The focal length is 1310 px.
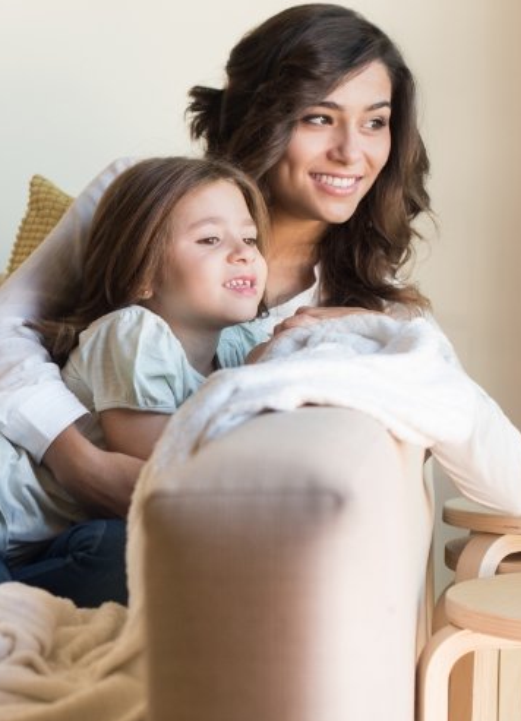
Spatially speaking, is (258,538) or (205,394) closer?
(258,538)

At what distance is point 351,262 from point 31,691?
3.81 feet

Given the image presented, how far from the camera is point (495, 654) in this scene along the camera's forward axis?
169 centimetres

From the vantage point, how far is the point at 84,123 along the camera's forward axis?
2465 mm

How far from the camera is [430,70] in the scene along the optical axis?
2.34 metres

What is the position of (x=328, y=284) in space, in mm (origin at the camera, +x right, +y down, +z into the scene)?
(105, -118, 2025)

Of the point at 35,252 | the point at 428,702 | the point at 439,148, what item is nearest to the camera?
the point at 428,702

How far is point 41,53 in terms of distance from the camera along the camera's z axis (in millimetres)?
2470

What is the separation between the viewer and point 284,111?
74.5 inches

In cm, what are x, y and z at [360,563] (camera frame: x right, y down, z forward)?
(6, 12, 77)

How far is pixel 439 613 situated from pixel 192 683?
0.89m

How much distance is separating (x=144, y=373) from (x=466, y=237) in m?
0.99

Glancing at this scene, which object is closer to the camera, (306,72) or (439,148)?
(306,72)

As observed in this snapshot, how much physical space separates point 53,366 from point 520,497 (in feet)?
1.99

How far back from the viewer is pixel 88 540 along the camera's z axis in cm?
148

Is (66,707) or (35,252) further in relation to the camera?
(35,252)

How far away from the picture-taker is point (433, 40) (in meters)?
2.34

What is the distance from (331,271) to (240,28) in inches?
24.4

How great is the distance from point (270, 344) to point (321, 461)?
2.53 feet

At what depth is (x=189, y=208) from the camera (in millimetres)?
1702

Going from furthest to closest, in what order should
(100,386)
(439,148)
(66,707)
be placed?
(439,148) > (100,386) > (66,707)

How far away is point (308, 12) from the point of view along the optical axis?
1.92m

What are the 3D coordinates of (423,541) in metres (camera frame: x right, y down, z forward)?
(0.18, 0.20, 1.43)
